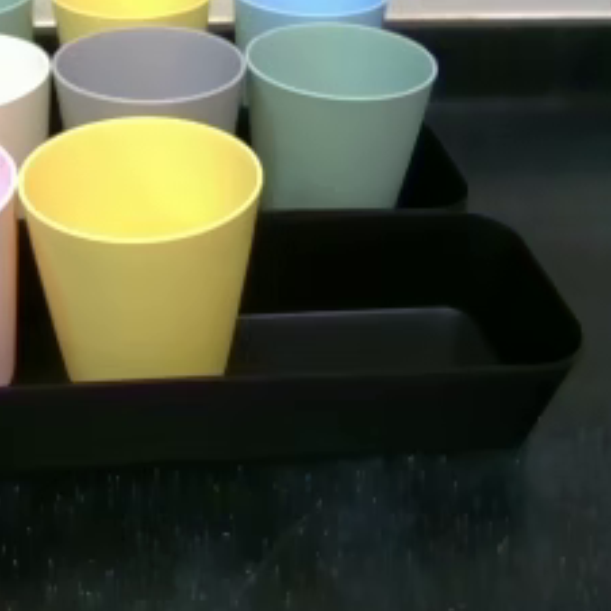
How far is the tray seen at column 409, row 331 from me, looking through this camera? I need it in cm. Return JSON. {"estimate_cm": 34.3}
Planning a pinch grasp: is the yellow cup seen at column 139, row 185 narrower than the 13 cm finger gap? Return JSON. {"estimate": true}
How far is the yellow cup seen at column 139, row 185 from me, looking through this camera? I need it in cm. Return JSON. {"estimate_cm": 31.1}
